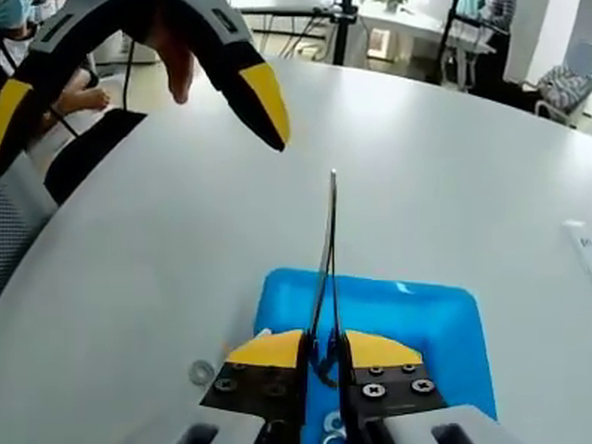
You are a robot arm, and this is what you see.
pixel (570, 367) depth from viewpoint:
165 millimetres
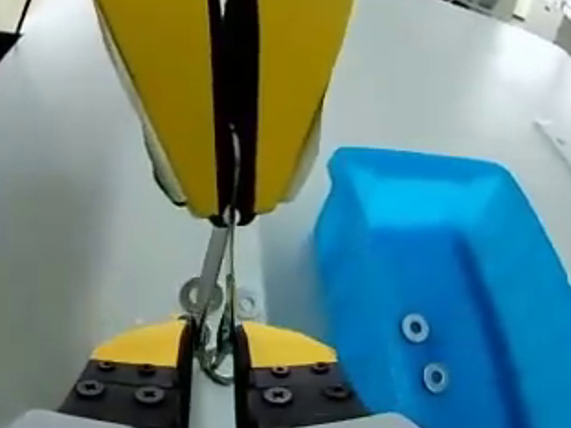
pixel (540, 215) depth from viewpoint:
279 millimetres
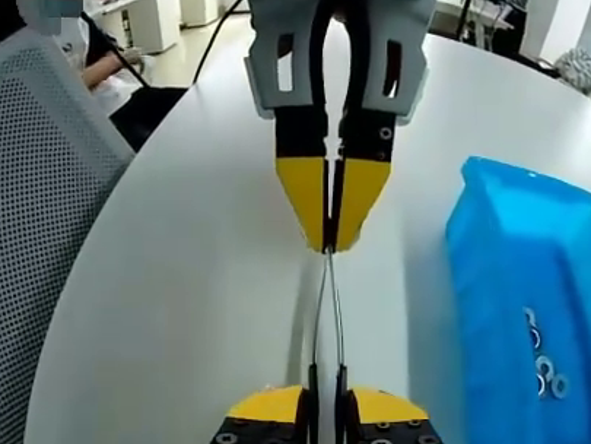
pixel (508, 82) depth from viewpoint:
408 millimetres
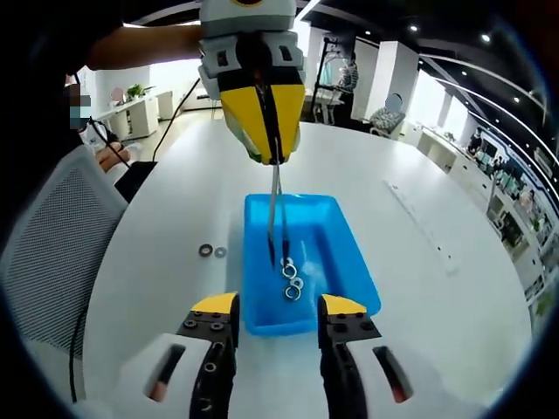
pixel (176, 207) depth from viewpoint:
273 millimetres
